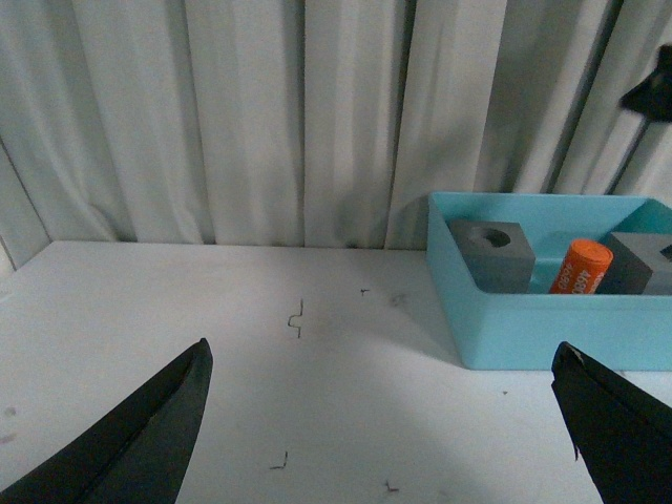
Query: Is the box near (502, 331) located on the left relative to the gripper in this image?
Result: no
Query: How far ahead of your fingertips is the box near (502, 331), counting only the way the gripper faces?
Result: 230 mm forward.
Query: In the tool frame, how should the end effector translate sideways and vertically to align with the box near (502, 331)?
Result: 149 mm right, 188 mm down.
